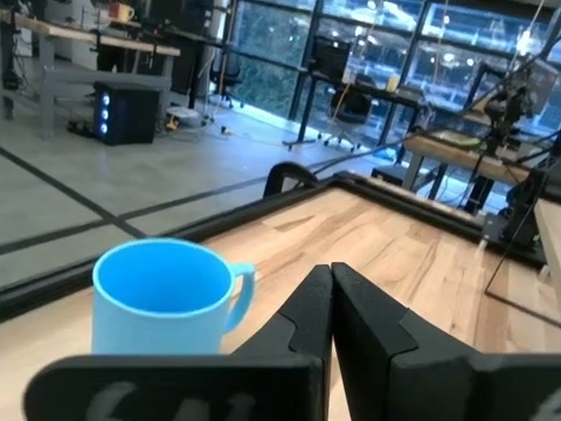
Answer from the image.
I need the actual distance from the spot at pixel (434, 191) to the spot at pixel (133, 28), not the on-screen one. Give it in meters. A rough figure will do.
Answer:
About 2.93 m.
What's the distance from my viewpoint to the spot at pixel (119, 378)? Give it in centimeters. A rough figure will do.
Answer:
About 4 cm.
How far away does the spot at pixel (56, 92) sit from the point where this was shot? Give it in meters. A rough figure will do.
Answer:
About 3.09 m.
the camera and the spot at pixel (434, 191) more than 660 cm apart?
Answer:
No.
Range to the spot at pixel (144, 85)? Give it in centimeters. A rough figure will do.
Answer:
About 351 cm.
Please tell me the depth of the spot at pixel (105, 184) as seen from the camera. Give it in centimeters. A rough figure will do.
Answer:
About 259 cm.
